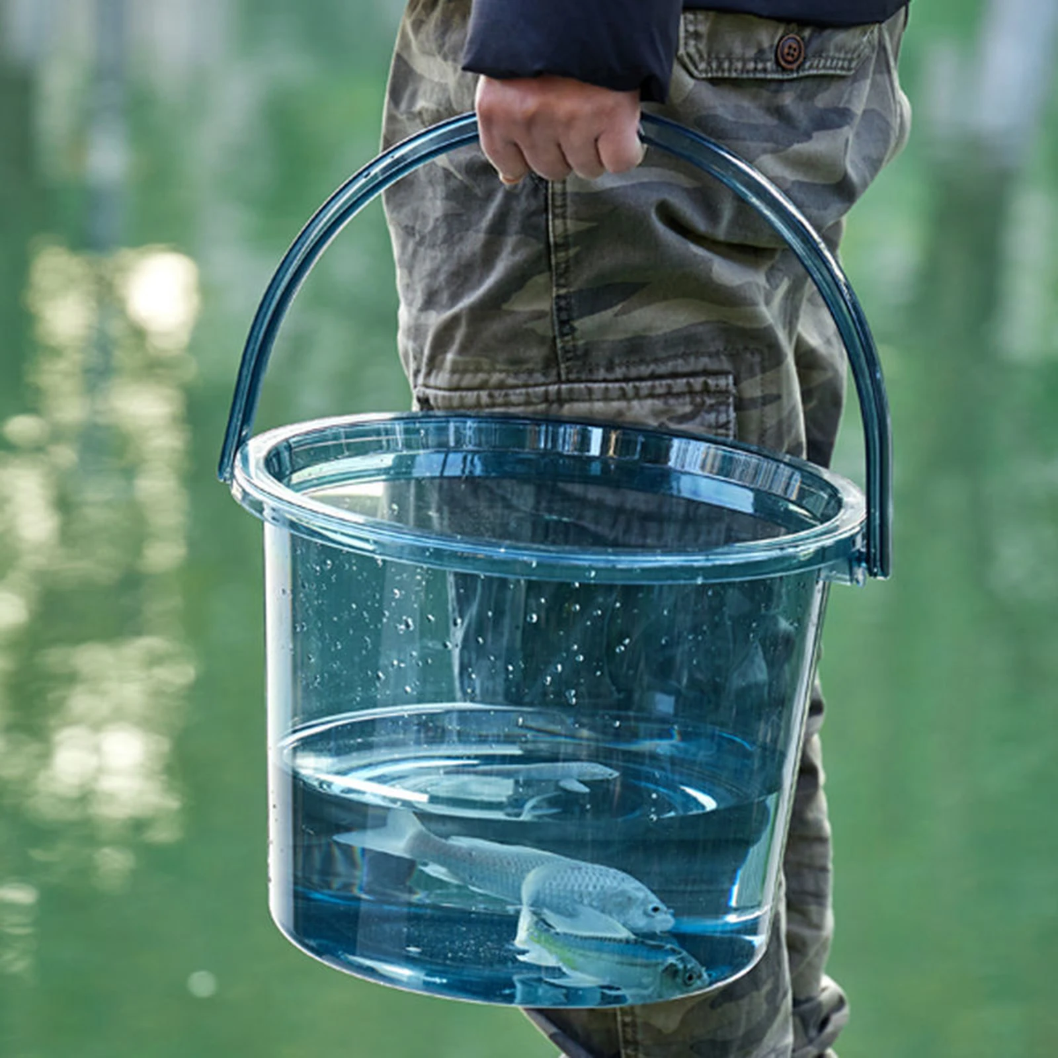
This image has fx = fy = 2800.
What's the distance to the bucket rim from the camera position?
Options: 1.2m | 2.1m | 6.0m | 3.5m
1.2m
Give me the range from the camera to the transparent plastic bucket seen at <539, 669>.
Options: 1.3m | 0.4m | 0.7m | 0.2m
1.3m
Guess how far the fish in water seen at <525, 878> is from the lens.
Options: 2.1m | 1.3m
1.3m
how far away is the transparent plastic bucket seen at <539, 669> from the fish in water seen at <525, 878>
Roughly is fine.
0.1m.
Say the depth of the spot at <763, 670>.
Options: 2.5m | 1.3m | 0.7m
1.3m
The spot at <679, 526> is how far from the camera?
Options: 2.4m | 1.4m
1.4m
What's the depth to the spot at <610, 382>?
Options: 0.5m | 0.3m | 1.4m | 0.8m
1.4m
